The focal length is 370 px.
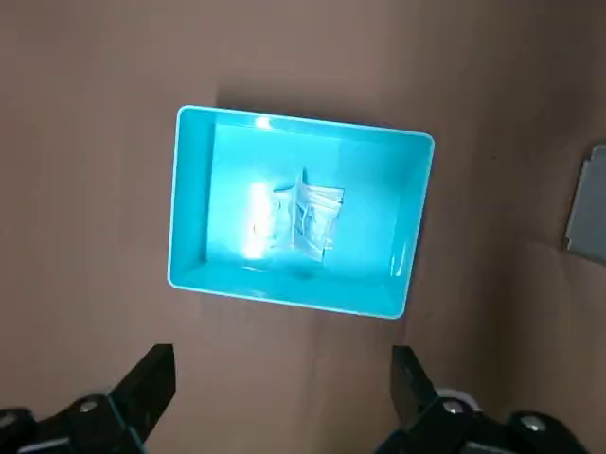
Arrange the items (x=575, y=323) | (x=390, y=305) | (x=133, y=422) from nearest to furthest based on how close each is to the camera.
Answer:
(x=133, y=422), (x=390, y=305), (x=575, y=323)

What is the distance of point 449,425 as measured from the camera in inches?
3.48

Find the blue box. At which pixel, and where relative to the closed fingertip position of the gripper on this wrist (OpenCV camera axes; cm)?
(408, 227), offset (15.0, -5.7, 34.4)

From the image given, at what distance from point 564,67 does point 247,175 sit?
47.9 centimetres

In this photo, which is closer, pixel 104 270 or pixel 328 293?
pixel 328 293

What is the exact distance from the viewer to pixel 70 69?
1.816ft

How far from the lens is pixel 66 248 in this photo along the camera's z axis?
60.4cm

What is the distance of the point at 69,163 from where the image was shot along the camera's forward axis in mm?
579

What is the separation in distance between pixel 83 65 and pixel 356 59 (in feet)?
1.35

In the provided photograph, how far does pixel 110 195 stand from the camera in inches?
22.99

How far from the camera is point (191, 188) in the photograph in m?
0.52

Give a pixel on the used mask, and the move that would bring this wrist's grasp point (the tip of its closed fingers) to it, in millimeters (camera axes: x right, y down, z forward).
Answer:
[307, 218], offset (12, -71, 411)

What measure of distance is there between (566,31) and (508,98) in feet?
0.36

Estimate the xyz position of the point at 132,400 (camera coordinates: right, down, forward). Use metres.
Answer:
(-0.051, 0.050, 0.108)

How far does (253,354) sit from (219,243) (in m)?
0.20

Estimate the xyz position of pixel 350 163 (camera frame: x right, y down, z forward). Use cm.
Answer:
(6.9, -10.4, 55.3)

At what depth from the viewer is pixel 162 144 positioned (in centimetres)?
56.5

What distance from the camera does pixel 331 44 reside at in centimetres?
52.6

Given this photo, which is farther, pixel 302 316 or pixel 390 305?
pixel 302 316
